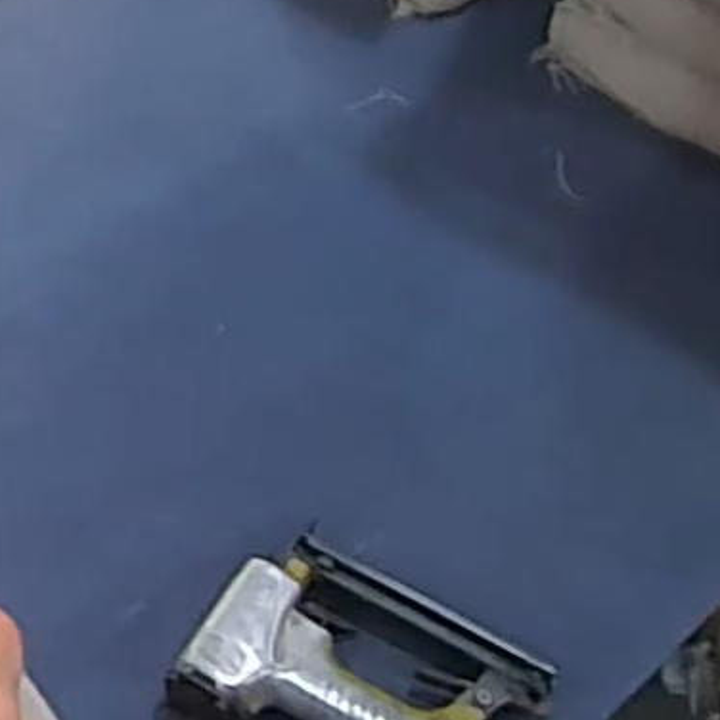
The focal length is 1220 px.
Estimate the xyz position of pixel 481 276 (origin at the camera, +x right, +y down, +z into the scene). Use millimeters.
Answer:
(93, -64, 929)

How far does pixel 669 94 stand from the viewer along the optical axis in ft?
3.492

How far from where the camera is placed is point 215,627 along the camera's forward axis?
2.370 feet

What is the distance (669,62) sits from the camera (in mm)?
1046

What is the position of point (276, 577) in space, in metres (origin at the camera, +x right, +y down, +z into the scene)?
(-0.050, 0.129, 0.745)

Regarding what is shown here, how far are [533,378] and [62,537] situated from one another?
0.351 metres

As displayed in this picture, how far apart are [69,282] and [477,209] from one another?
325 millimetres

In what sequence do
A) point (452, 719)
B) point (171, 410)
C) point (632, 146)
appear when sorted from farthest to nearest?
point (632, 146), point (171, 410), point (452, 719)

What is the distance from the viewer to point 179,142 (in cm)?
102.0

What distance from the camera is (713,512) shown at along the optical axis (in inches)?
32.02

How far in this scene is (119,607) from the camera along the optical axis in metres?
0.763

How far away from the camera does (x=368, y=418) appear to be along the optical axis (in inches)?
32.28

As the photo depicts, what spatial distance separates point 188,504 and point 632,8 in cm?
58.3

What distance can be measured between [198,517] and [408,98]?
441mm

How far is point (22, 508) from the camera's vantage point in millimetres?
796

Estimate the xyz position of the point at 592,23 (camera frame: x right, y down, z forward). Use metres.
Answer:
(0.210, -0.303, 1.076)

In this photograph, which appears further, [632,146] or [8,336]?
[632,146]

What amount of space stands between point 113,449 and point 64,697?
165 millimetres

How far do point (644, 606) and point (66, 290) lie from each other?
1.499 ft

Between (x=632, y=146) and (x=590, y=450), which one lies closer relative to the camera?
(x=590, y=450)

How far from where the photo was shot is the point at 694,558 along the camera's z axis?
819 mm

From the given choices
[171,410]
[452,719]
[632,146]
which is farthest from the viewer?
[632,146]
